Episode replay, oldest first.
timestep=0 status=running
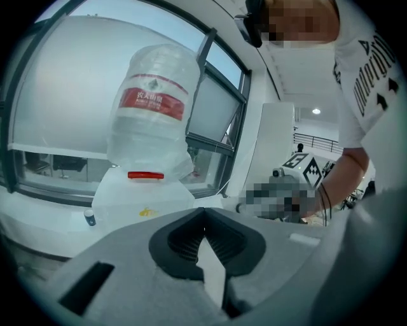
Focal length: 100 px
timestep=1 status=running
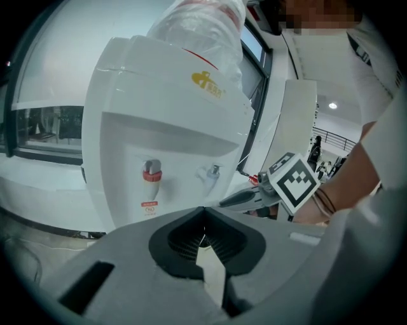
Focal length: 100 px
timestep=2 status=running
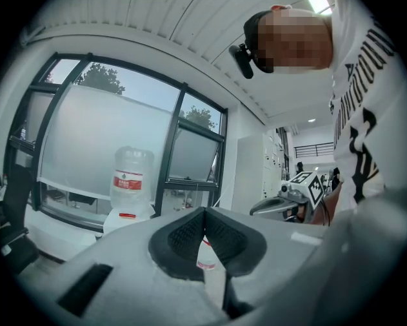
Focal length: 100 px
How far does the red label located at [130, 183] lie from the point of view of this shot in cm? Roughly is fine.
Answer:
49 cm
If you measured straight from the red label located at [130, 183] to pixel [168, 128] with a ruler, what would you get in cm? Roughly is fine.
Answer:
89 cm
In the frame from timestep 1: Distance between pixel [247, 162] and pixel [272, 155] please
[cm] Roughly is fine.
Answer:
34 cm
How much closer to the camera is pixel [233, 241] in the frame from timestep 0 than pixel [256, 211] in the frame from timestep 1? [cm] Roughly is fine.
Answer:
8 cm
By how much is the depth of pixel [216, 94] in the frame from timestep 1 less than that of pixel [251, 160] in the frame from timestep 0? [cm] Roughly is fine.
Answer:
107 cm
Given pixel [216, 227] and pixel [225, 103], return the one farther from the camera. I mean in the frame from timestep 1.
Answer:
pixel [225, 103]
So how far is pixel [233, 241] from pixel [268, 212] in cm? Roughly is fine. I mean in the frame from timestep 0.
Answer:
14 cm
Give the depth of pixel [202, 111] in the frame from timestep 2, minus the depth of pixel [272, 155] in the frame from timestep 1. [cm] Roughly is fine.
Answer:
54 cm
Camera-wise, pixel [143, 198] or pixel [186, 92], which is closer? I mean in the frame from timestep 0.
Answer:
pixel [143, 198]
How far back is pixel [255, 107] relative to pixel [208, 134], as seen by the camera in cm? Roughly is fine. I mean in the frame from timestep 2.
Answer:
39 cm
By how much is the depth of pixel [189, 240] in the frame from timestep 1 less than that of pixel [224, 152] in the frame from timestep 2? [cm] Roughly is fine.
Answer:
158 cm
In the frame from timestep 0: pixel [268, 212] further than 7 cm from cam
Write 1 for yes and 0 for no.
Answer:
1
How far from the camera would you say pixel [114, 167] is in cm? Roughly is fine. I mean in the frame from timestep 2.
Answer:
50 cm
